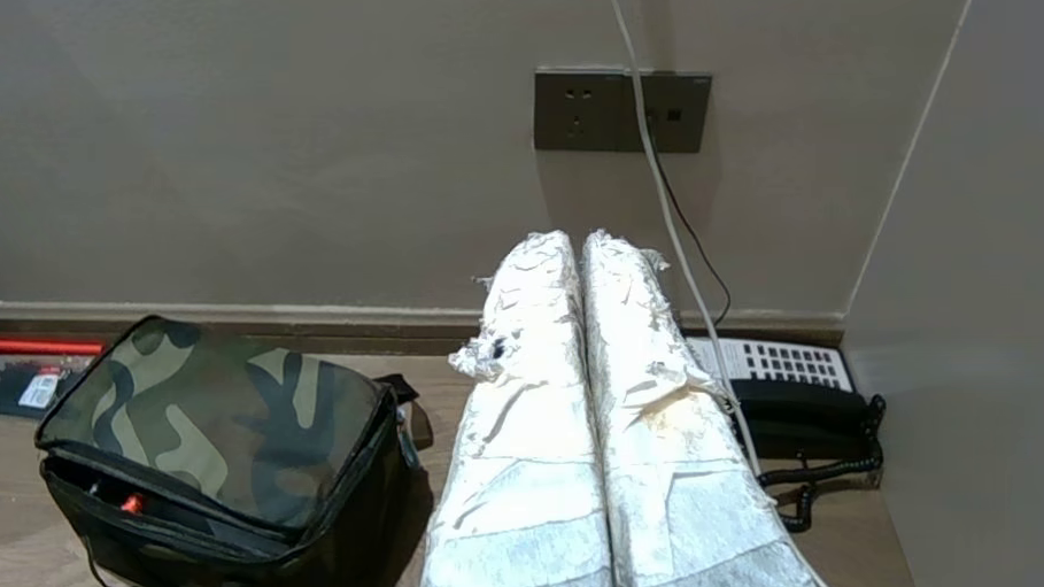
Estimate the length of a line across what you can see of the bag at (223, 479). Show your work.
Actual size: about 36.1 cm
Edge pixels: (37, 433), (396, 523)
Size in pixels = sqrt((396 - 37)^2 + (523 - 433)^2) = 370 px
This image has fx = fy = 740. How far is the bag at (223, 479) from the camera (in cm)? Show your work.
Depth = focal length * actual size / size in pixels = 740 * 36.1 / 370 = 72.2 cm
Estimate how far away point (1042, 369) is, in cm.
58.2
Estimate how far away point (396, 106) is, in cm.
77.5
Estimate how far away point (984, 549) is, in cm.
65.7
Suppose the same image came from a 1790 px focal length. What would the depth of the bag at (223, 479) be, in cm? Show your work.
Depth = focal length * actual size / size in pixels = 1790 * 36.1 / 370 = 174.6 cm
